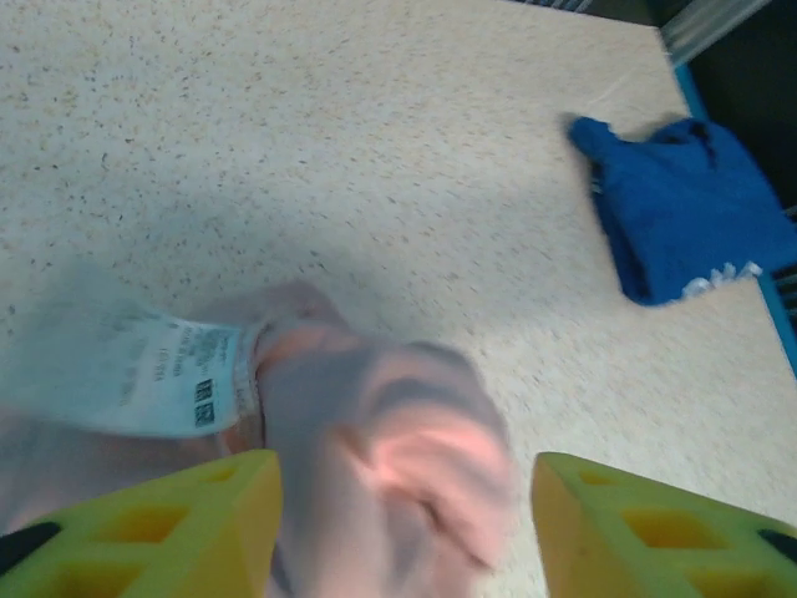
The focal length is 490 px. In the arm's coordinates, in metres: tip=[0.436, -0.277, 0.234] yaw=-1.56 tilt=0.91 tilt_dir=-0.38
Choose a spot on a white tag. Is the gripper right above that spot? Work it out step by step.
White tag: pixel (163, 375)
Where the gripper would land: (242, 471)
Offset right in the picture ≈ -0.048 m
Offset up in the picture ≈ 0.049 m
Picture right, in the arm's axes = (cos(yaw), sin(yaw)) = (cos(-1.56), sin(-1.56)) = (0.011, -1.000)
Picture up, in the arm's axes = (-sin(yaw), cos(yaw)) = (1.000, 0.011)
Move = offset right * picture right + offset up * picture up = -0.048 * (0.011, -1.000) + 0.049 * (1.000, 0.011) = (0.048, 0.049) m
New position = tip + move = (0.436, -0.277) + (0.048, 0.049) = (0.484, -0.228) m
Distance to move = sqrt(0.048^2 + 0.049^2) = 0.069 m
Lined up (within 0.02 m)? 0.069 >= 0.02, so no
